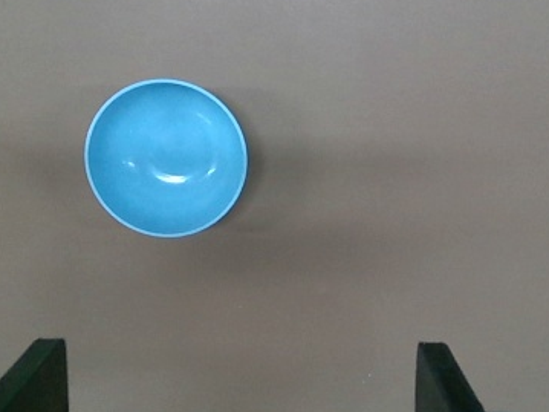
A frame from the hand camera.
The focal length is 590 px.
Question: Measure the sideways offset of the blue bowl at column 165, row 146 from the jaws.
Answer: 0.095 m to the left

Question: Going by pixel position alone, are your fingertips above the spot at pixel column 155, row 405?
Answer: yes

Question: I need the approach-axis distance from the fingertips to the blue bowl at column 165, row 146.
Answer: about 0.375 m

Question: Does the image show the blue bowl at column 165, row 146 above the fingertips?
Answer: yes

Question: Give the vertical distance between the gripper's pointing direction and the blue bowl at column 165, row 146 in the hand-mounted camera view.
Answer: 0.015 m up

